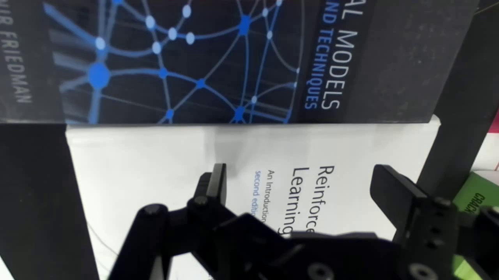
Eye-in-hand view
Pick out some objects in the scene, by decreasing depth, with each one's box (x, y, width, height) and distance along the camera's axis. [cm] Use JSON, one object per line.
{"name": "white book", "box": [67, 117, 373, 163], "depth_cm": 18.6}
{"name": "black book", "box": [0, 0, 477, 124], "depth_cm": 11.0}

